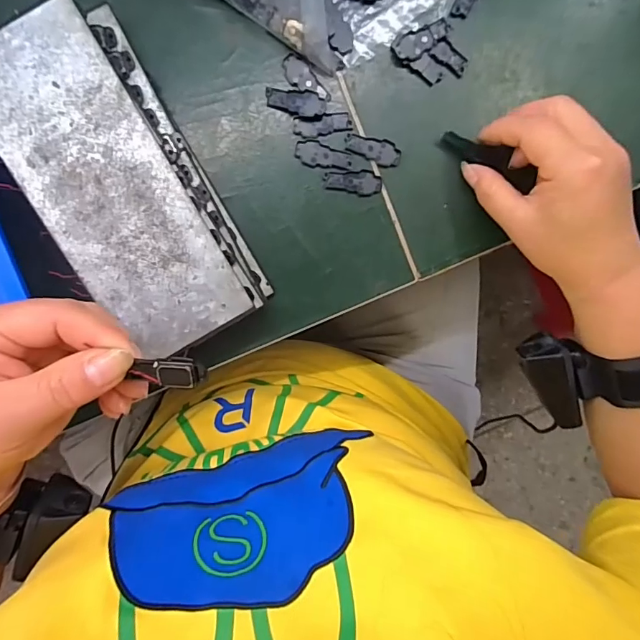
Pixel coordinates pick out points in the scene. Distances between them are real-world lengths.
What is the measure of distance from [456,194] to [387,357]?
0.745ft

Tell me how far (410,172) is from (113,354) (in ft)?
0.735

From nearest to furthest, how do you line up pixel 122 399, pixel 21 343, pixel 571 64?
pixel 21 343, pixel 122 399, pixel 571 64

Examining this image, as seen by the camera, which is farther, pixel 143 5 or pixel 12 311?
pixel 143 5

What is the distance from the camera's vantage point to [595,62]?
31.2 cm

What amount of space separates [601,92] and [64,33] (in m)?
0.340

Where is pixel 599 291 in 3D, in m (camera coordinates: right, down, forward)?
(0.167, -0.017, 0.272)

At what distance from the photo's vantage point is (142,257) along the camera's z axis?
26.8cm

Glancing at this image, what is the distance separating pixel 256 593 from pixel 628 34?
0.418 m

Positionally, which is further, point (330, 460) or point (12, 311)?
point (330, 460)

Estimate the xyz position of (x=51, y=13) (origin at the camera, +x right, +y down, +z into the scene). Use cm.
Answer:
(-14.6, -16.6, 24.7)

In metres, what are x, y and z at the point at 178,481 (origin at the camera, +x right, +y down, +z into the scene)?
(-0.085, 0.097, 0.274)

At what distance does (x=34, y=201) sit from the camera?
0.846 feet

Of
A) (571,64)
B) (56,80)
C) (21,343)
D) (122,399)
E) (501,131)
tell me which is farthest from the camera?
(571,64)

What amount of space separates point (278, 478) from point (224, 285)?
0.388 feet

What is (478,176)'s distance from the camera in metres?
0.299

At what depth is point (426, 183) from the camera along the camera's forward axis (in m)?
0.315

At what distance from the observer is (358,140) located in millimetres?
307

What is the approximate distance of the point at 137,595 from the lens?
0.219m

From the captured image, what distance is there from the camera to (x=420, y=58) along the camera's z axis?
0.988ft

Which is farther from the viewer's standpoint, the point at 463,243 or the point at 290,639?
the point at 463,243

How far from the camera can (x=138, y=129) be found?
0.258 meters

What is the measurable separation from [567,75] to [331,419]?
0.290m
